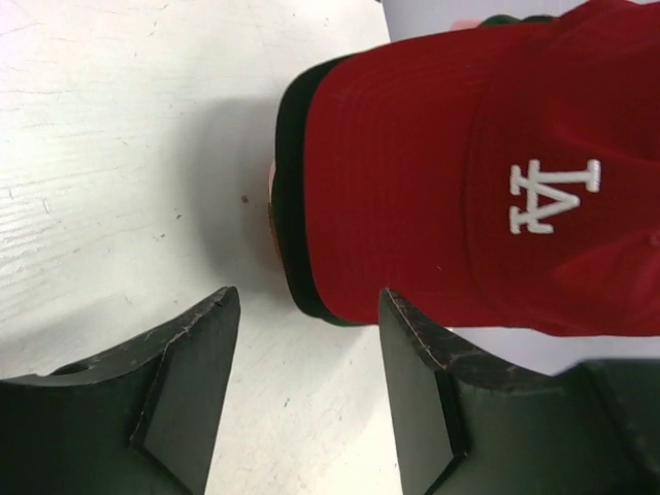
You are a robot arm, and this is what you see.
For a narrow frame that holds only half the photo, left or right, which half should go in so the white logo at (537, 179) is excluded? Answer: Left.
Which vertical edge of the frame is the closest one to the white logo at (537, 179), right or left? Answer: Right.
